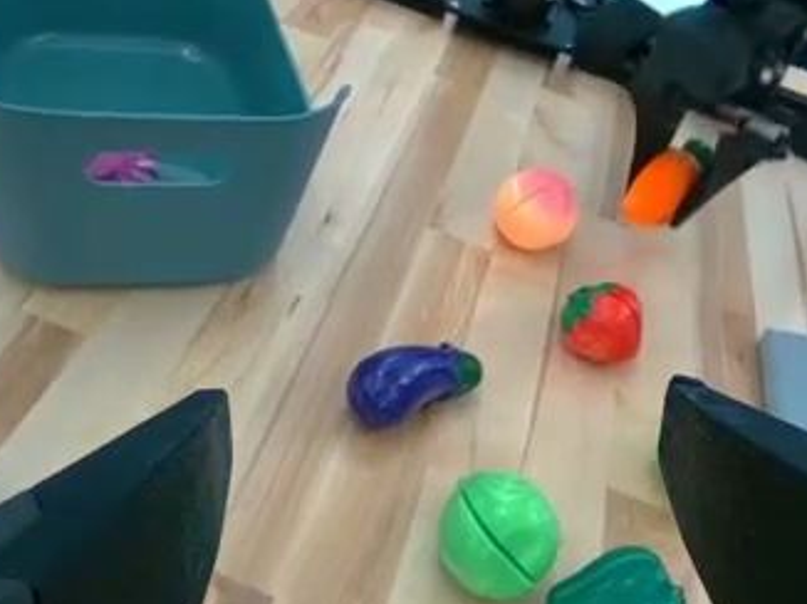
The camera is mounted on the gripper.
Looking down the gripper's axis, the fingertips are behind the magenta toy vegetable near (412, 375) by 248 mm.
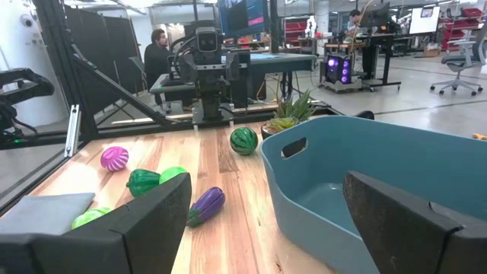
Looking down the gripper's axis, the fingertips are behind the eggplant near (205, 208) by 199 mm.
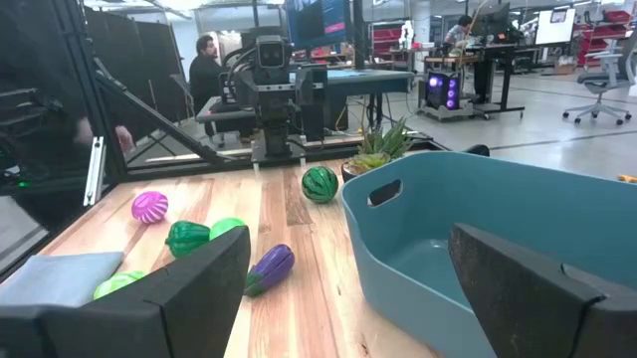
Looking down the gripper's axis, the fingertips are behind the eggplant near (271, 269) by 202 mm.
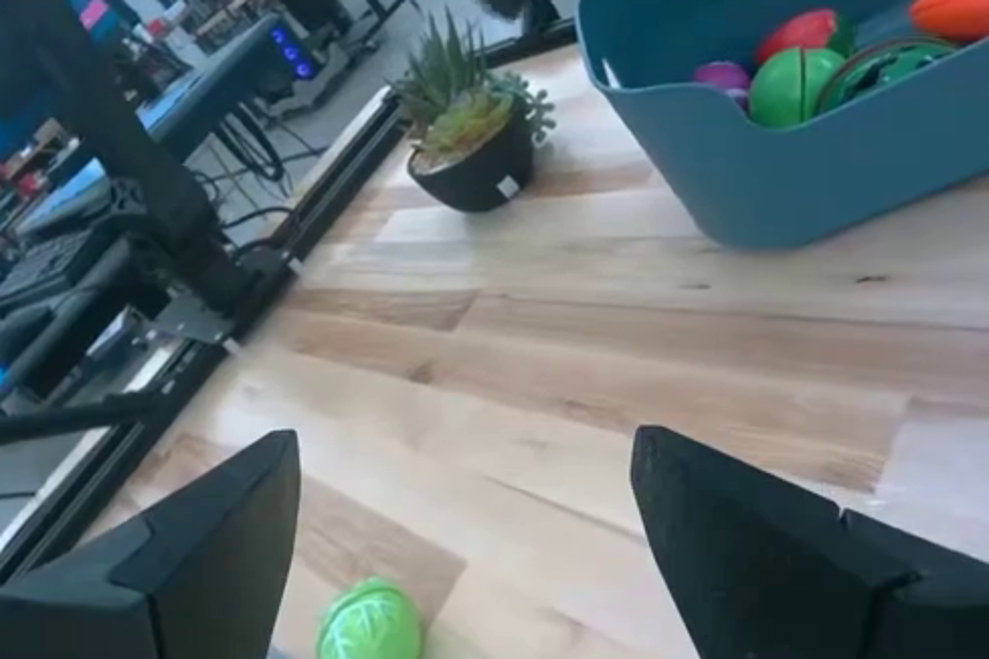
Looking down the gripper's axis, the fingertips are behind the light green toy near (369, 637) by 121 mm.
